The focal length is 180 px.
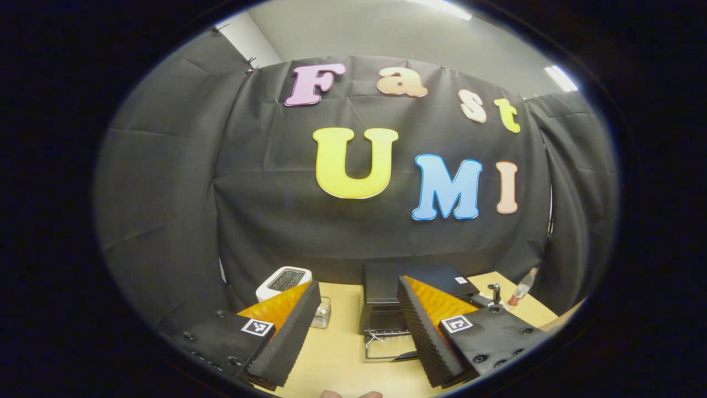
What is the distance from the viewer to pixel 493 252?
0.71 meters

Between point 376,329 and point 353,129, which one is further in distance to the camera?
point 353,129

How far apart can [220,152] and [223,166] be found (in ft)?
0.29

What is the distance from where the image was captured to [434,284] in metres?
0.44

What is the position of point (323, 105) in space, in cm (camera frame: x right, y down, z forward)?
(-14.0, -50.9, 68.7)

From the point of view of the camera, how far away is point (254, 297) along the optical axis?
0.73 m

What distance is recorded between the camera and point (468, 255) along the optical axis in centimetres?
71.2

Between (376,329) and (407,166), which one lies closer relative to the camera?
(376,329)

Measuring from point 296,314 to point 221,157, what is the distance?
868mm

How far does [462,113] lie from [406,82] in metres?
0.34

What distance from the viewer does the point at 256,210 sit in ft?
2.23

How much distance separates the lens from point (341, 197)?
693mm

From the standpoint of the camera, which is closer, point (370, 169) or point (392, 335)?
point (392, 335)

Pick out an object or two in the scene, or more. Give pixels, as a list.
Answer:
- wooden table [342, 354]

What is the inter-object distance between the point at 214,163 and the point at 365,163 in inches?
27.80

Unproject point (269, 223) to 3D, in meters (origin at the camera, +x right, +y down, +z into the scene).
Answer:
(-0.361, 0.096, 0.688)

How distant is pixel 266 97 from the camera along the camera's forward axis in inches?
26.58

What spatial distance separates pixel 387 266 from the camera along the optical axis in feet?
1.90
